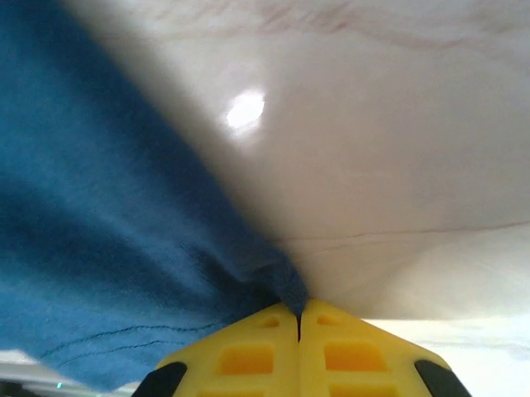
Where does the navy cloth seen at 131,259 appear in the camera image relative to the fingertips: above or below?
above
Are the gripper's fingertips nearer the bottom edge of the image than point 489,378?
no
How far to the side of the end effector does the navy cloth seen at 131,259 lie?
left: 0.038 metres
